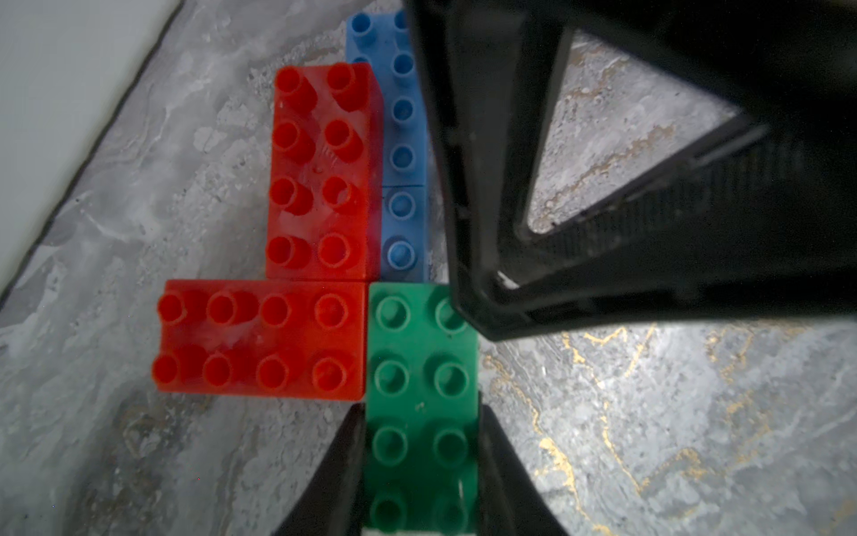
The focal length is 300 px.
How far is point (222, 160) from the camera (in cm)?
13.3
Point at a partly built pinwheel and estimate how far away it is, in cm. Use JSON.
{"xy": [324, 260], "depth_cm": 8.9}
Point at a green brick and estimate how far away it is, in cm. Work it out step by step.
Location: (420, 353)
Opposite edges: (365, 409), (478, 409)
Size in pixels = 478 - 365 = 113 px
Real size ≈ 3.2 cm
Distance = focal length · real size / size in pixels = 300 · 3.2 / 113 = 8.5 cm
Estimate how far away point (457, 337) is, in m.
0.09
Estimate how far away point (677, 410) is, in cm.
10.9
